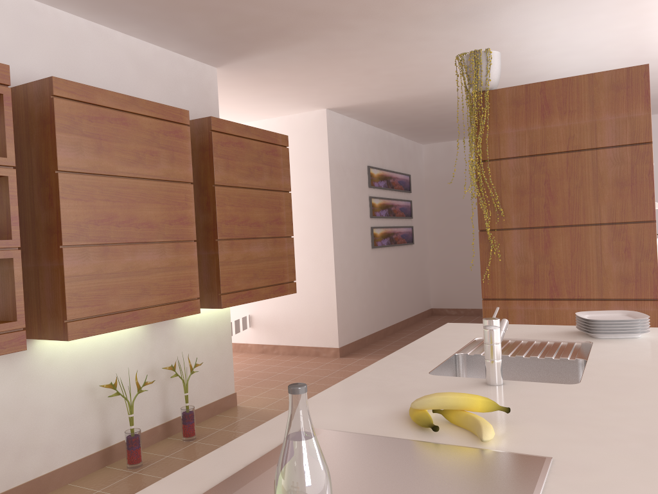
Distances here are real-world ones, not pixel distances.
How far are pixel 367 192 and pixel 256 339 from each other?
206cm

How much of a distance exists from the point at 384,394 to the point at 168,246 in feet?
6.69

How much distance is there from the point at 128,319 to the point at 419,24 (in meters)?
2.45

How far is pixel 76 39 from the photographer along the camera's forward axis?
3.13 metres

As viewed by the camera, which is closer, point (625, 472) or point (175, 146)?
point (625, 472)

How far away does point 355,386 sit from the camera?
1545 millimetres

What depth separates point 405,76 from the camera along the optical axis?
470 cm

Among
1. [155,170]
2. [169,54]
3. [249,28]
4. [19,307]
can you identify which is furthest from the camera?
[169,54]

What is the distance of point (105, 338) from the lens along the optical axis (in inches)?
127

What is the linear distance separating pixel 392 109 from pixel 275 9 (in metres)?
2.88

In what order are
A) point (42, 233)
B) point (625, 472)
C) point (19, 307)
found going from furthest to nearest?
1. point (42, 233)
2. point (19, 307)
3. point (625, 472)

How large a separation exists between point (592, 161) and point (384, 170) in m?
4.02

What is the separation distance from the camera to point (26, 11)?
287 cm

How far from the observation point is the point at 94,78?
127 inches

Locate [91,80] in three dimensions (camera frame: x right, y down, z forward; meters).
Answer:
(-1.34, -0.93, 3.21)

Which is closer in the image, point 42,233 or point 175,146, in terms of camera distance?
point 42,233

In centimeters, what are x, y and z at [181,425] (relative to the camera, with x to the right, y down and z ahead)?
(-91, 111, 353)

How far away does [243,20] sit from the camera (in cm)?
333

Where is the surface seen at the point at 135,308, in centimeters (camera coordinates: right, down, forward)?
(-100, 32, 295)

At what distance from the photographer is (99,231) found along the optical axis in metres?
2.76

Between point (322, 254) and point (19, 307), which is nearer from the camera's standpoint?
point (19, 307)

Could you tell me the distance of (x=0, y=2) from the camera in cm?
276

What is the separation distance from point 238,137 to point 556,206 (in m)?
2.02
